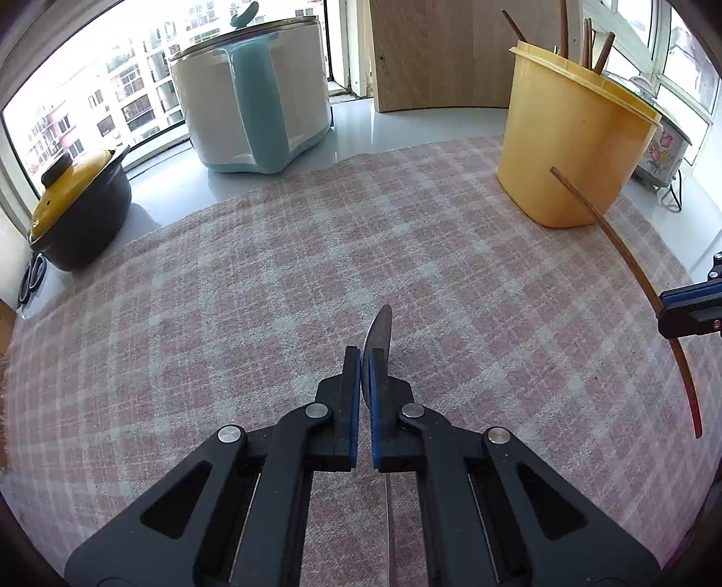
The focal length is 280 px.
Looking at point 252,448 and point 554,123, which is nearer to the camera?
point 252,448

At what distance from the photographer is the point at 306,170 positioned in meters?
0.251

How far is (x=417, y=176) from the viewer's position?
0.782 feet

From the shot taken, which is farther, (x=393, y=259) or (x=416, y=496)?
(x=393, y=259)

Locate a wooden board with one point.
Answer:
(432,54)

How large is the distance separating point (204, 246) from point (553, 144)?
0.280 meters

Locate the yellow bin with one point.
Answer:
[568, 144]

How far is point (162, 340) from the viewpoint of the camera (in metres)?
0.152

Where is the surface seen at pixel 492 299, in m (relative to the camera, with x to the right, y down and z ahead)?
(0.083, 0.009, 0.164)

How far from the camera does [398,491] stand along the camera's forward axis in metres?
0.106

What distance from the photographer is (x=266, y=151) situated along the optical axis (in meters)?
0.199

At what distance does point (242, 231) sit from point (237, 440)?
6.89 inches

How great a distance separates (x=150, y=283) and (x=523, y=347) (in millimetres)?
275

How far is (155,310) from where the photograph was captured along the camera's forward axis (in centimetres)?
16.5

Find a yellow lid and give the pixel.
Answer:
(65, 188)

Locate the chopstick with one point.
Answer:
[632, 267]

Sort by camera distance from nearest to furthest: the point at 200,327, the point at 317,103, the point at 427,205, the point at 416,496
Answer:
the point at 416,496 < the point at 200,327 < the point at 427,205 < the point at 317,103

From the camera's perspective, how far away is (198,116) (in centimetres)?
19.8

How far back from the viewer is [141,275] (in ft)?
0.604

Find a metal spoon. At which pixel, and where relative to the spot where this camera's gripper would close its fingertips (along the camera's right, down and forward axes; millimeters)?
(377, 334), offset (8, -11, 1)

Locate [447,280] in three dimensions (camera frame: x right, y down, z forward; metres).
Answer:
(0.055, -0.003, 0.173)

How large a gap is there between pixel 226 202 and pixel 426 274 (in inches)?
7.43
